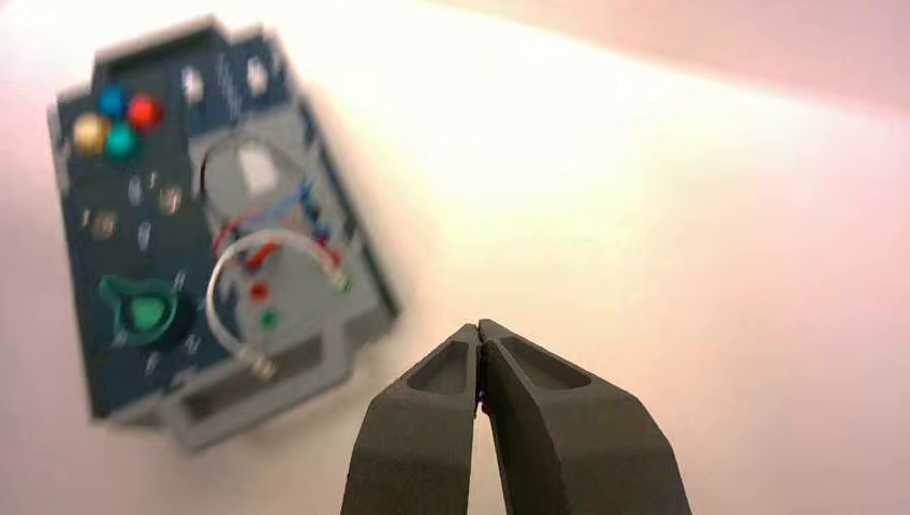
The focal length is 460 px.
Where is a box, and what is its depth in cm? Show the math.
Location: (173, 355)
Endpoints: (72, 286), (335, 168)
Size in the image = √((335 - 72)² + (286 - 168)²) = 288 px
Real size ≈ 21.7 cm
Distance = focal length × real size / size in the image = 460 × 21.7 / 288 = 34.7 cm
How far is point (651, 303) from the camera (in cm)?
39.5
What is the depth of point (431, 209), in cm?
44.0
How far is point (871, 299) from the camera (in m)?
0.390
